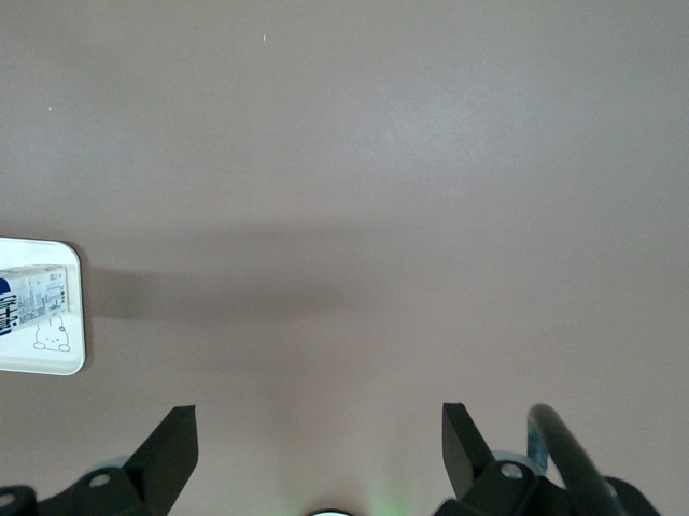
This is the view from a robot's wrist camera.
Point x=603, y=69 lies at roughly 0.546 m from the camera.
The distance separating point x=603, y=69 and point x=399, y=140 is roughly 0.281 m.
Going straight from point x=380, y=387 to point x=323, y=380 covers 0.091 m.
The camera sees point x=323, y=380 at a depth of 0.658 m.
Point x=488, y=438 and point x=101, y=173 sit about 0.720 m from each other.
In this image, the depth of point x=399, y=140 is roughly 0.578 m.
